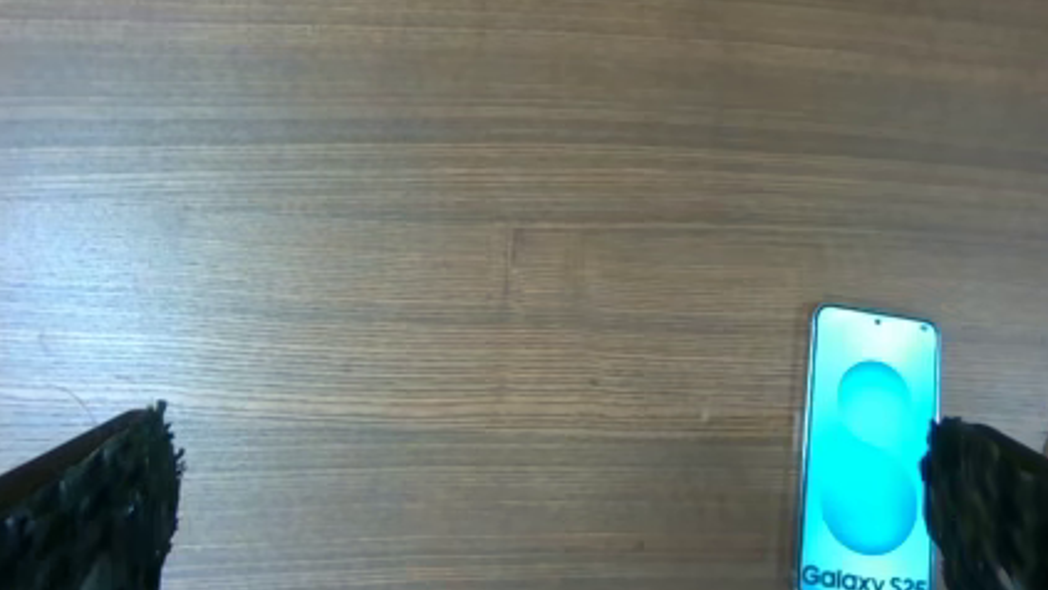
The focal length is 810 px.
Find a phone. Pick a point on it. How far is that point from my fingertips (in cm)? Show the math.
Where the fingertips would meet: at (558, 460), depth ≈ 9.5 cm
Phone: at (865, 556), depth ≈ 40.0 cm
Ahead = object depth - fingertip depth = 40.0 - 9.5 = 30.5 cm
Right of the fingertips ≈ 15.1 cm
Down from the fingertips ≈ 15.7 cm
Distance = √(ahead² + right² + down²) = √(30.5² + 15.1² + 15.7²) = 37.5 cm
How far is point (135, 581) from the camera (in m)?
0.087
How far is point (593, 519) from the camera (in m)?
0.393
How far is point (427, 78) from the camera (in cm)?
44.1
